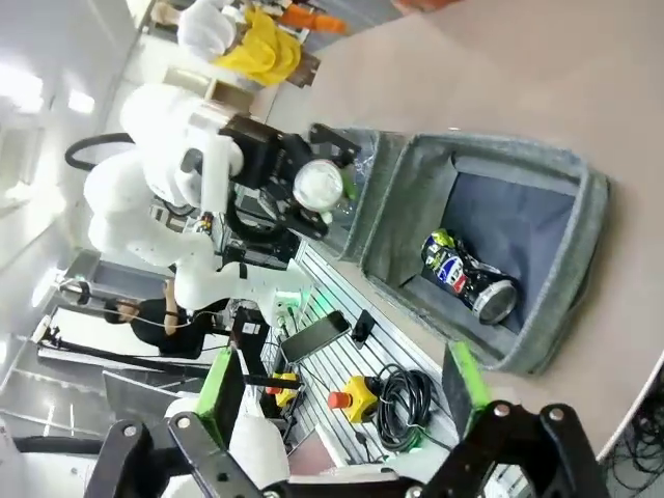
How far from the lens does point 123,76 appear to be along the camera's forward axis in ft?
15.54

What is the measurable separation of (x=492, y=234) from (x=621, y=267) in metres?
0.17

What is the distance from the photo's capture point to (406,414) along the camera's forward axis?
0.66 meters

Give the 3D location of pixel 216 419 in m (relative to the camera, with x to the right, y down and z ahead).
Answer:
(-0.036, 0.050, 0.105)

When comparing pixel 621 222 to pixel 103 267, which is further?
pixel 103 267

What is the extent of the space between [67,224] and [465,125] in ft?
17.41

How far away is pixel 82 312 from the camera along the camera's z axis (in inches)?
128.80

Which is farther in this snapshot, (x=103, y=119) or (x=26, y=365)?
(x=103, y=119)

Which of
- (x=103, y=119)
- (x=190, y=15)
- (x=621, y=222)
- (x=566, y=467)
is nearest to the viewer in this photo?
(x=566, y=467)

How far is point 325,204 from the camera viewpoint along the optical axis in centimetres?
39.3

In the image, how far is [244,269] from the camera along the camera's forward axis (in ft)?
3.89

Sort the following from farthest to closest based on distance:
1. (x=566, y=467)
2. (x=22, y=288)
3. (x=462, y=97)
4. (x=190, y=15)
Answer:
(x=22, y=288) > (x=190, y=15) > (x=462, y=97) > (x=566, y=467)

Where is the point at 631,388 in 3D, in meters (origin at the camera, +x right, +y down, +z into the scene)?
(0.268, 0.119, 0.247)

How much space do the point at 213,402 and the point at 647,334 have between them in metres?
0.35

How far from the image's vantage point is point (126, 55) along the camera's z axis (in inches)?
175.29

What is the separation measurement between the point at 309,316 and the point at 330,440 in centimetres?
40.6

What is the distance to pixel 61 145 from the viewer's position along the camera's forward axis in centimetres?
334.8

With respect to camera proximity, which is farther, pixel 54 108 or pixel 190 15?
pixel 54 108

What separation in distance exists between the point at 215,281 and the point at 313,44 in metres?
3.74

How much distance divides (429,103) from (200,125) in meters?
0.40

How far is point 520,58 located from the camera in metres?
0.44

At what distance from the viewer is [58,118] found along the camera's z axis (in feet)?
9.95

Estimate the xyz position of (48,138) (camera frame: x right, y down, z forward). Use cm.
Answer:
(-291.4, -120.2, 293.3)
